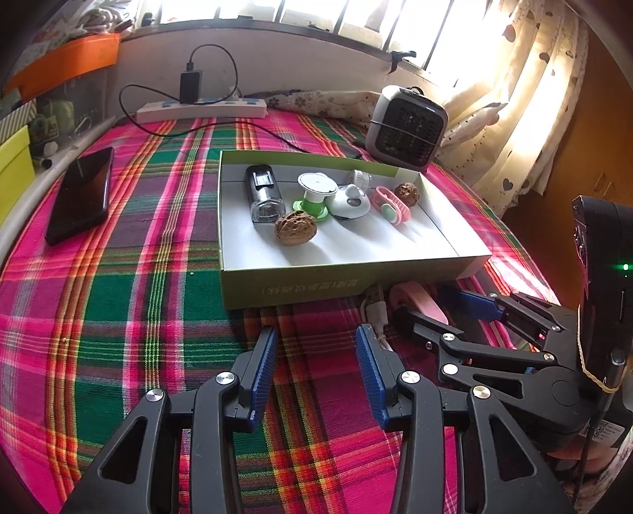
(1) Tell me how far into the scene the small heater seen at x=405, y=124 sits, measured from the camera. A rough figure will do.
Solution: 31 cm.
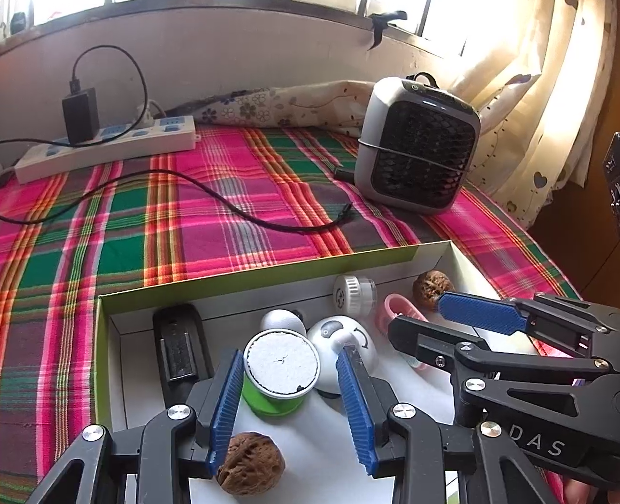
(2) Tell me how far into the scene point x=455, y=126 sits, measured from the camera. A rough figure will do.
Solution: 24 cm.
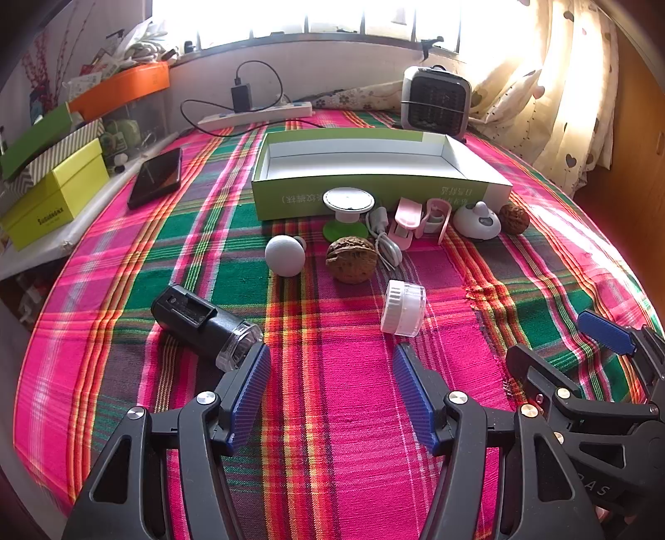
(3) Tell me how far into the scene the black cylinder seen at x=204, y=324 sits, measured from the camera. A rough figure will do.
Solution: 11 cm.
